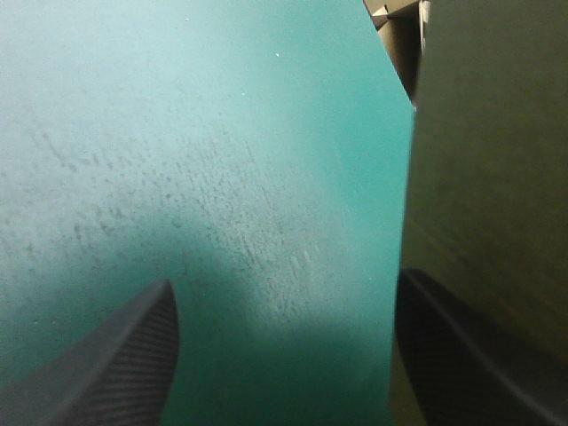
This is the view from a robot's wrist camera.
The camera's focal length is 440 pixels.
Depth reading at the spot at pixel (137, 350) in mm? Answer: approx. 91 millimetres
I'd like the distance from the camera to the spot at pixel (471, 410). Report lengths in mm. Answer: approx. 78 millimetres
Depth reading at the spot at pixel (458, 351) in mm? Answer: approx. 83 millimetres
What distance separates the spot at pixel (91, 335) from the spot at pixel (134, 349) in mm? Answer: approx. 9 millimetres
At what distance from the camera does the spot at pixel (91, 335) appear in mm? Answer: approx. 88 millimetres
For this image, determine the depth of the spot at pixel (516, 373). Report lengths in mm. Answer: approx. 70 millimetres
